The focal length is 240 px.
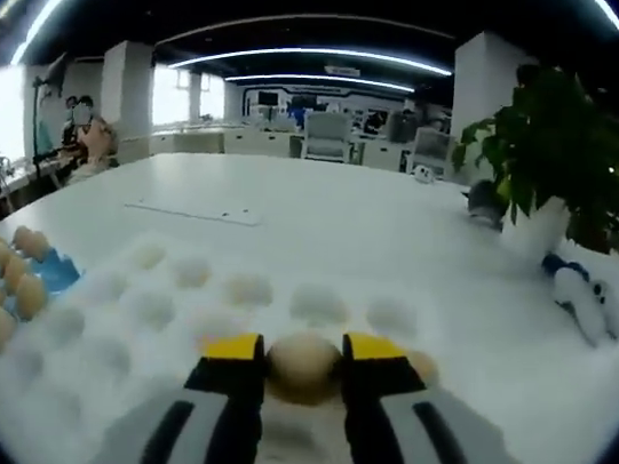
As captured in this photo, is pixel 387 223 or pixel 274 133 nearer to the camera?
pixel 387 223

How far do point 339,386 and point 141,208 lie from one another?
494 millimetres

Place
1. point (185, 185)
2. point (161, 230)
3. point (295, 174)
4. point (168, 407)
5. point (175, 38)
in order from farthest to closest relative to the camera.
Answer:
point (175, 38), point (295, 174), point (185, 185), point (161, 230), point (168, 407)

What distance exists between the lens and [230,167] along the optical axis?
2.438 ft

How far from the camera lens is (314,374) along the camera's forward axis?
92 millimetres

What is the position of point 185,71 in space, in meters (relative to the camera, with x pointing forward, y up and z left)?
(4.502, 4.072, 3.128)

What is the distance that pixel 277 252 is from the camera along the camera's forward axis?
0.911 feet

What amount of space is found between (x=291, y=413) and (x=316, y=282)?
0.134 metres

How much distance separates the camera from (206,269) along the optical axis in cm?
24.0

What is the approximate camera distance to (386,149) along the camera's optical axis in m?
2.274

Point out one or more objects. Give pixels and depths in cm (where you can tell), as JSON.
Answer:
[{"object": "white tray", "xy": [152, 310], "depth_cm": 15.5}, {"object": "potted plant", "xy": [547, 158]}]

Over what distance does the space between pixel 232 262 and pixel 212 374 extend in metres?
0.188

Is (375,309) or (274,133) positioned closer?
(375,309)

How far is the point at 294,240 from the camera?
0.991ft

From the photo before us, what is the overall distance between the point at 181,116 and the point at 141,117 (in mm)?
1460

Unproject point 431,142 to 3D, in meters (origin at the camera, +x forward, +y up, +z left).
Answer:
(2.092, 0.899, -1.247)

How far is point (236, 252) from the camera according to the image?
0.902ft

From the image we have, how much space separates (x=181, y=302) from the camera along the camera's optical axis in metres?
0.171
